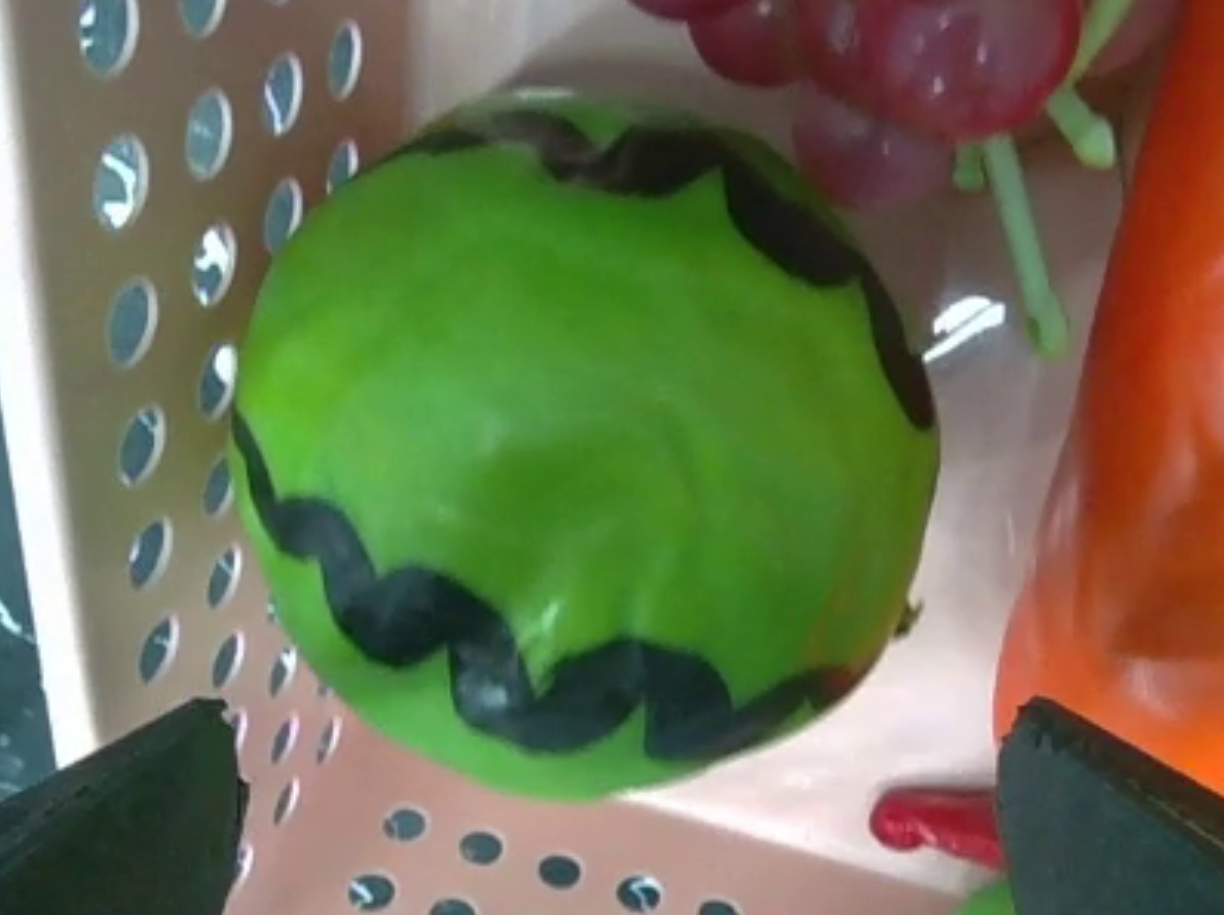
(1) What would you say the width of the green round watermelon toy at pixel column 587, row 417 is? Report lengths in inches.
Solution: 2.8 inches
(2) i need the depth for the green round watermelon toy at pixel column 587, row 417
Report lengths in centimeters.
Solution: 12.4 centimeters
